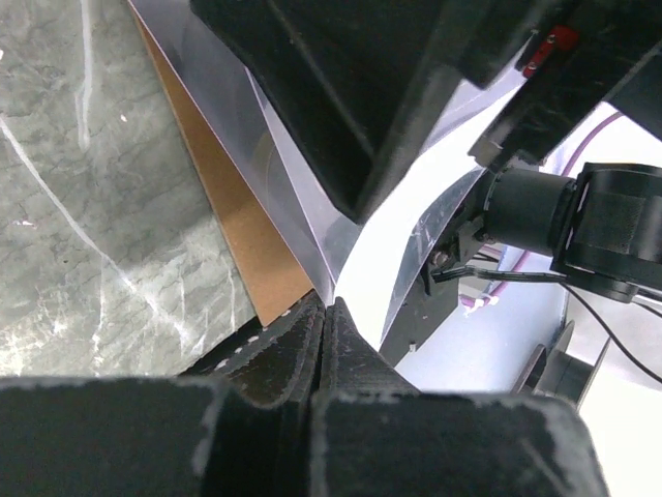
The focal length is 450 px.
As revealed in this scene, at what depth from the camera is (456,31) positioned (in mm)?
61

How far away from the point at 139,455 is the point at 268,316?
0.653 ft

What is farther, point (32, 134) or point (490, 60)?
point (32, 134)

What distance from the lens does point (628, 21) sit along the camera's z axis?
0.073m

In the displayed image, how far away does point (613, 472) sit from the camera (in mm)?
800

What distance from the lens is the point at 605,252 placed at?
0.281 m

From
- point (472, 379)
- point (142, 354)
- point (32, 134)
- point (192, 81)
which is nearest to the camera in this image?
point (32, 134)

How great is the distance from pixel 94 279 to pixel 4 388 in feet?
0.458

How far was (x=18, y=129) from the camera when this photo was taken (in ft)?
0.437

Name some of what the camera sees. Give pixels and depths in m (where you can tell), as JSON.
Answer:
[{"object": "thin sheet", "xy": [378, 254]}, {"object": "backing panel", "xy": [239, 211], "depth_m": 0.198}]

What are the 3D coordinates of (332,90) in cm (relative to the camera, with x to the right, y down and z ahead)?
(0.0, -3.3, 9.4)

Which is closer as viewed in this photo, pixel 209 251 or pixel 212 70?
pixel 212 70

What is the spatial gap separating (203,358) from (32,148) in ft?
0.364

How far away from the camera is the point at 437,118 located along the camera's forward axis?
0.078 m

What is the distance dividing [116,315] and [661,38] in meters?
0.179

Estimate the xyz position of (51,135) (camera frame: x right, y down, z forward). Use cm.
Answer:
(-8.6, -3.5, 14.0)

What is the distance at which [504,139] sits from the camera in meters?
0.104

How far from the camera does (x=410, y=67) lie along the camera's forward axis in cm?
7.6
